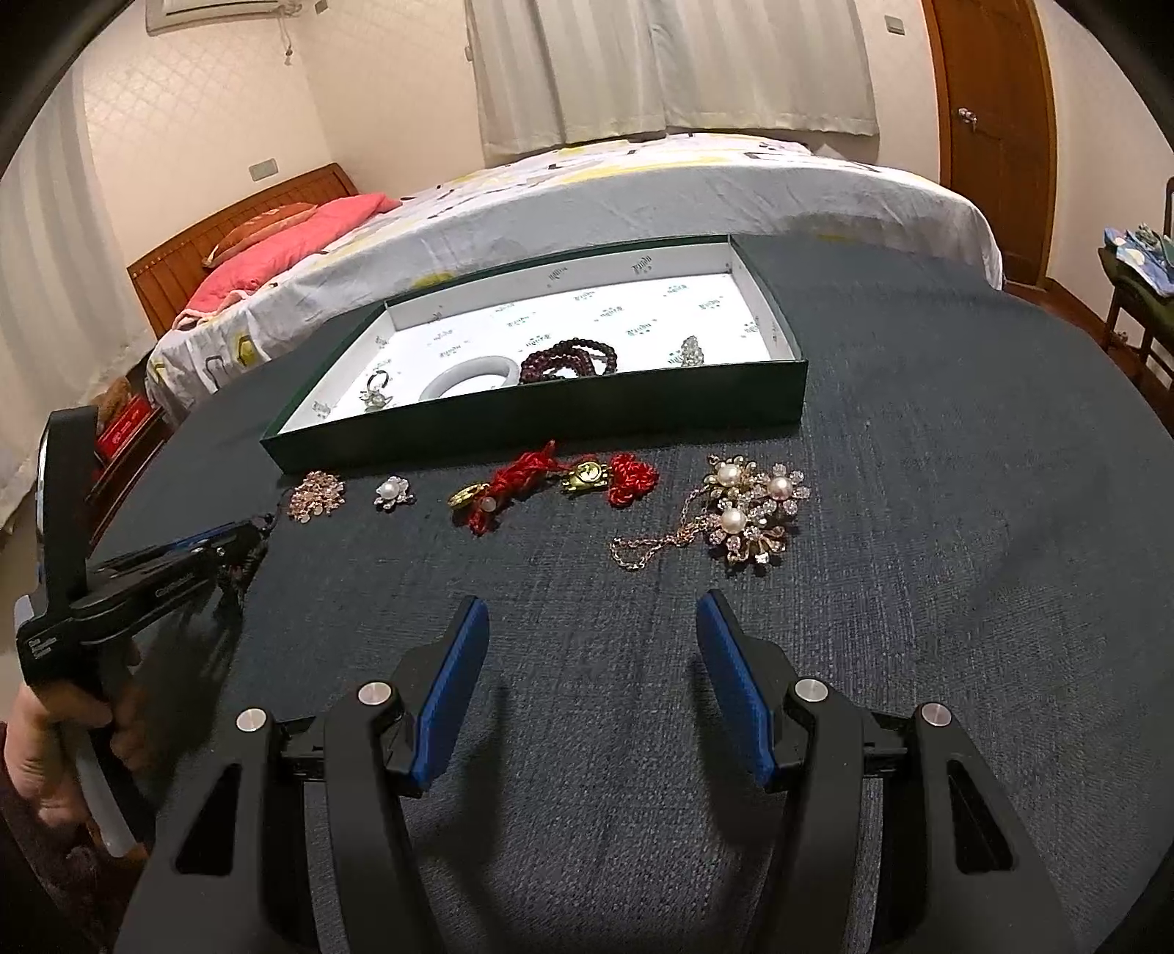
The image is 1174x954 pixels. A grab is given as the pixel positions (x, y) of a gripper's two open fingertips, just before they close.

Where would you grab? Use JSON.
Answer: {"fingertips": [[677, 512], [830, 523]]}

